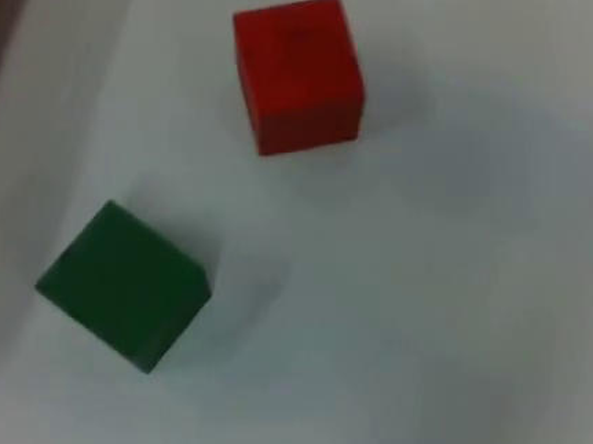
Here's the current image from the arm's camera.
### Is it left or right that the green cube near (124, 285) needs to move in order to be horizontally centred in the image?
Right.

### in the frame, does the green cube near (124, 285) sit left or right of the red cube near (299, 72)?
Left.

### Would you say the green cube near (124, 285) is wider than 4 centimetres? Answer yes or no.
Yes.

### As the frame is displayed, does the green cube near (124, 285) sit down or up from the red cube near (299, 72)?
Down.

